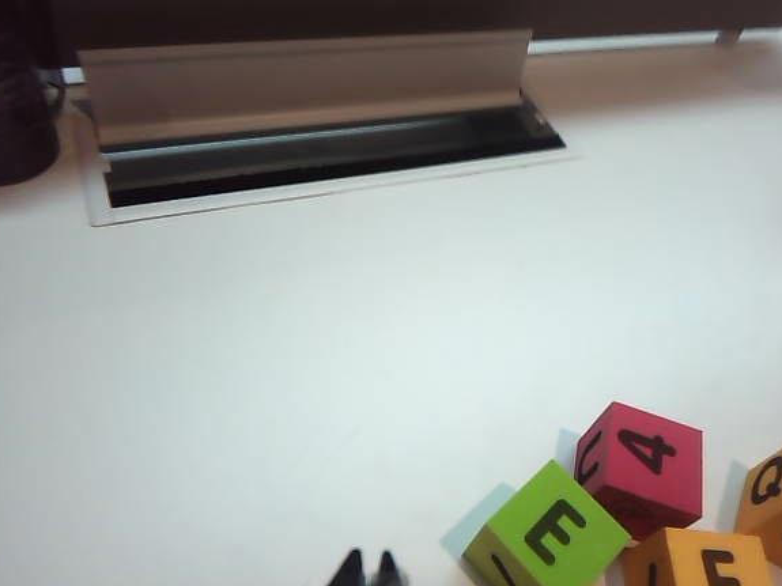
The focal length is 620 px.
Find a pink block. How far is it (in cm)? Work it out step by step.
Pixel: (639, 458)
Endpoints: (639, 409), (639, 539)
Apparent span = 539 - 409 = 130 px
Physical span ≈ 7.0 cm
Distance = focal length · physical span / apparent span = 620 · 7.0 / 130 = 33.4 cm
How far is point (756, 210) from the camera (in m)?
0.556
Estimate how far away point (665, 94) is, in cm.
65.3
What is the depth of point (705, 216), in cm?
53.6
